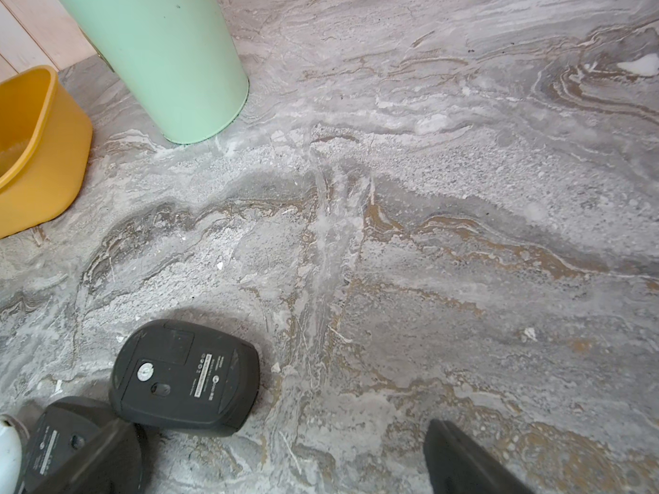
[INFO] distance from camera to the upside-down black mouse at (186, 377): 0.193 meters.
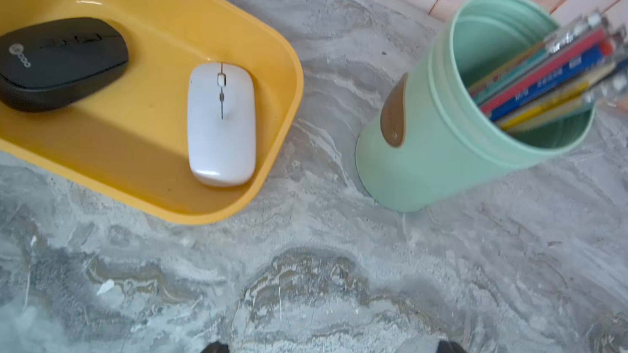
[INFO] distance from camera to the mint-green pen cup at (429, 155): 0.214 meters.
